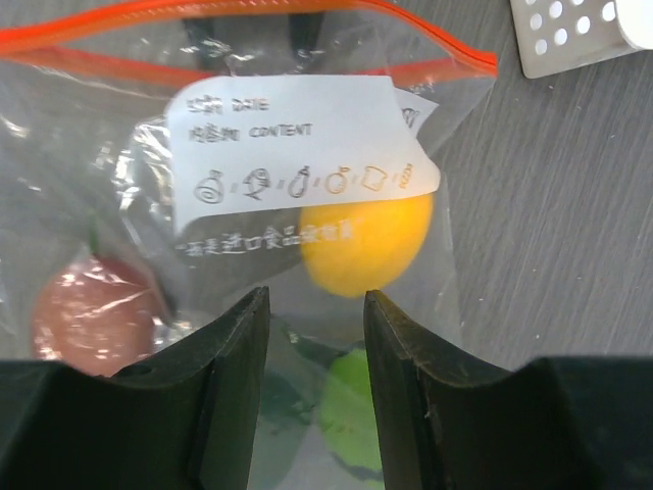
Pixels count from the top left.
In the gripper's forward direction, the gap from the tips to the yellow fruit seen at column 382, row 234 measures 4.4 centimetres.
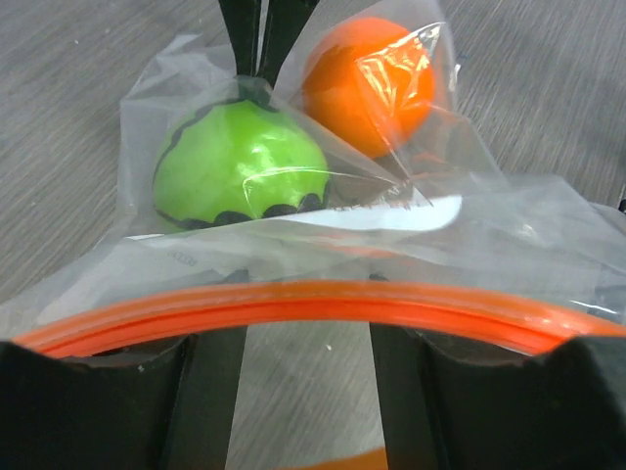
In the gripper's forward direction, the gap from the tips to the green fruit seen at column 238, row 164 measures 3.7 centimetres.
